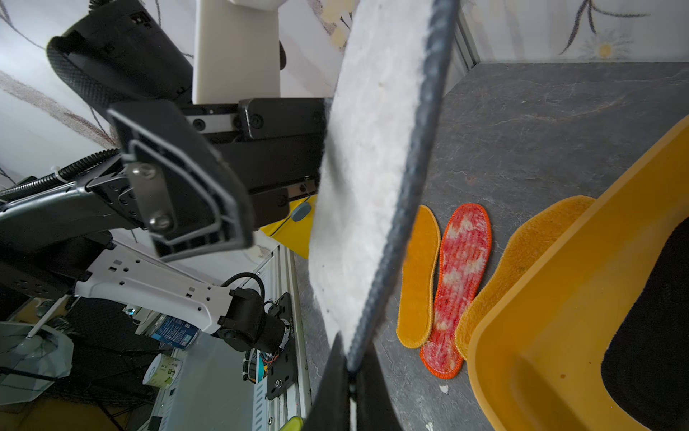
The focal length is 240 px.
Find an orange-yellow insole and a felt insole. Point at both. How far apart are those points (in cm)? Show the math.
Orange-yellow insole: at (415, 318), depth ~ 36.3 cm
Felt insole: at (465, 246), depth ~ 37.1 cm
Gap across the image ~ 12.6 cm
Depth gap = 37.1 - 36.3 = 0.8 cm
Straight-line distance = sqrt(gap across the image**2 + depth gap**2) = sqrt(12.6**2 + 0.8**2) = 12.6 cm
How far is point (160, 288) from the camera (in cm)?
36.5
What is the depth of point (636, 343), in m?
0.206
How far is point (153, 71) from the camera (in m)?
0.152
